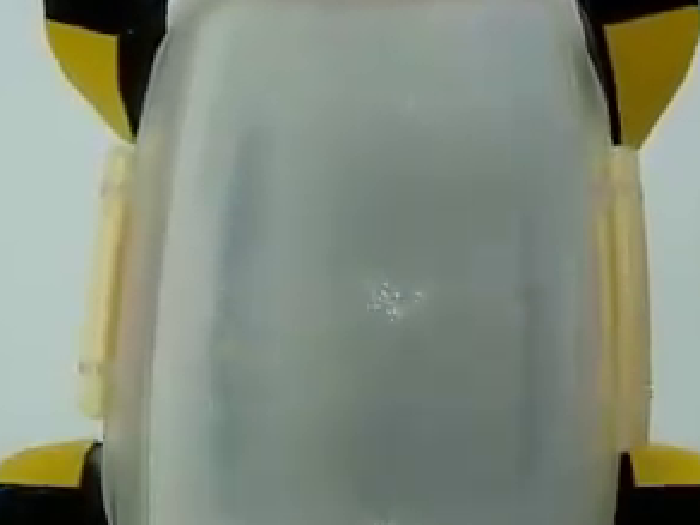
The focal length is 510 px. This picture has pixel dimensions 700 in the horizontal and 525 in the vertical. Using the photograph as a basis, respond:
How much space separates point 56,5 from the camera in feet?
0.298

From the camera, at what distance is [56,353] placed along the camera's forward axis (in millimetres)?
186

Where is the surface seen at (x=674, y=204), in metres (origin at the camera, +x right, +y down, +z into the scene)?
(0.121, -0.019, 0.162)

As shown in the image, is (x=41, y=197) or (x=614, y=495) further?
(x=41, y=197)

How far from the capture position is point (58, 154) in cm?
20.4

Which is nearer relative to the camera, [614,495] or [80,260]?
[614,495]

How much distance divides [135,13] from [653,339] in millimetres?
184

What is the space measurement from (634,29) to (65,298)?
0.214 m

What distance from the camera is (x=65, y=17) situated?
0.306 feet

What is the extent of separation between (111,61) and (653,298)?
182 millimetres

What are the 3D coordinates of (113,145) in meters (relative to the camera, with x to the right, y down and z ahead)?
(-0.103, -0.048, 0.199)

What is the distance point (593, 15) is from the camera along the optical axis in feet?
0.256

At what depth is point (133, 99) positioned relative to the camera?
0.115 meters

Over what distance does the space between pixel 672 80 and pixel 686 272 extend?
0.100 m

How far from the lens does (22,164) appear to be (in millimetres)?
207

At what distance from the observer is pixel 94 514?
0.260ft
